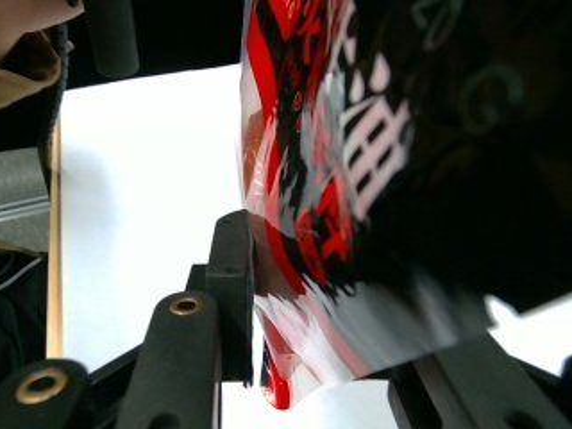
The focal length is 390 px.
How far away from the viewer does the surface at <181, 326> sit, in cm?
6.3cm from the camera.
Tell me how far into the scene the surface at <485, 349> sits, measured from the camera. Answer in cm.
Around 6.3cm.
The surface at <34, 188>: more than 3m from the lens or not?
No.
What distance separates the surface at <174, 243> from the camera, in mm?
Roughly 320mm from the viewpoint.
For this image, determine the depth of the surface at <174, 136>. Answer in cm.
I'd estimate 43.6cm.
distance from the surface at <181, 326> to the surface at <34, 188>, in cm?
153.0cm or so.
